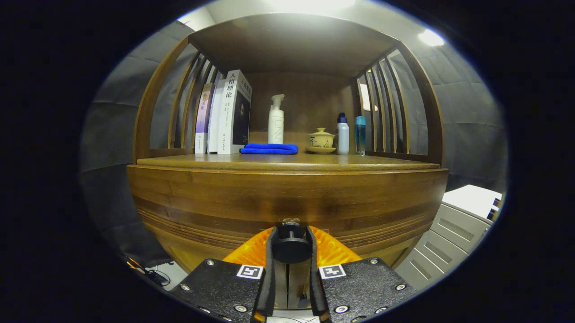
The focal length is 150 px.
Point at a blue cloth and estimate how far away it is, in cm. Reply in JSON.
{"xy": [254, 148], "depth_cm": 35.3}
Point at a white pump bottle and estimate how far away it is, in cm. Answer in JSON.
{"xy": [276, 113], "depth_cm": 38.3}
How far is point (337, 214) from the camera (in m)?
0.157
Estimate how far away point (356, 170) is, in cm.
16.4
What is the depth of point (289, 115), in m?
0.486
